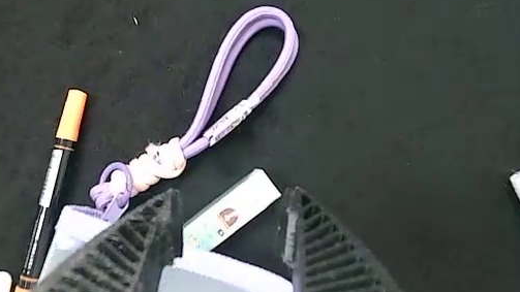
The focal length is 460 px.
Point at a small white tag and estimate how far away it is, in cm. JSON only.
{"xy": [254, 193], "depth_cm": 22.8}
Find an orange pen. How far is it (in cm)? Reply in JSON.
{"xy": [75, 102], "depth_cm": 23.0}
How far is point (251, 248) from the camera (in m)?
0.235
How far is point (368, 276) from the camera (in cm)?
9.9
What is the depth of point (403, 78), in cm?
25.1
